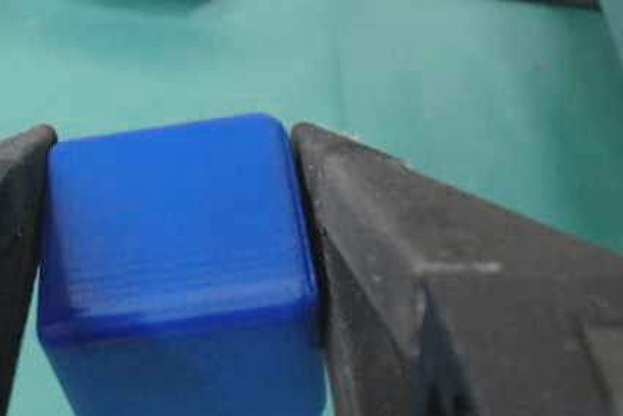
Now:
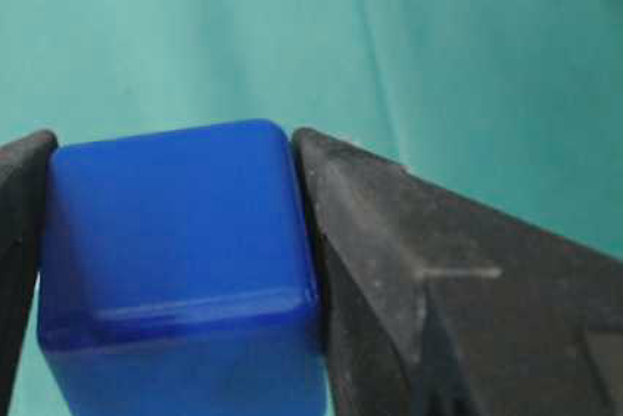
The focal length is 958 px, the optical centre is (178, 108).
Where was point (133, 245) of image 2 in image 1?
moved
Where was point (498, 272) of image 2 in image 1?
on the gripper
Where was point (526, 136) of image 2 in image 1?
out of view
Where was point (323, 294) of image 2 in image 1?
on the gripper
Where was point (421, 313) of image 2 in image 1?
on the gripper
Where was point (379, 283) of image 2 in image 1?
on the gripper
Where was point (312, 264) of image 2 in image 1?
on the gripper
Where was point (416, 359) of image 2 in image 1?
on the gripper
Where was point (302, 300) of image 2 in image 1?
moved
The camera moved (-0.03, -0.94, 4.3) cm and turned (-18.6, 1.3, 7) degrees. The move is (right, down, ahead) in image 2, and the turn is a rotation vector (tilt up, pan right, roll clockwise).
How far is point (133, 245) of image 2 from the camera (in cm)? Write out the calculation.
Same point in image 1: it moved, so can't triangulate
Estimated depth ≈ 13.2 cm
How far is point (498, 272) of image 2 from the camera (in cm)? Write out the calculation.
Same point in image 1: it moves with the camera, so can't triangulate
Estimated depth ≈ 8.8 cm
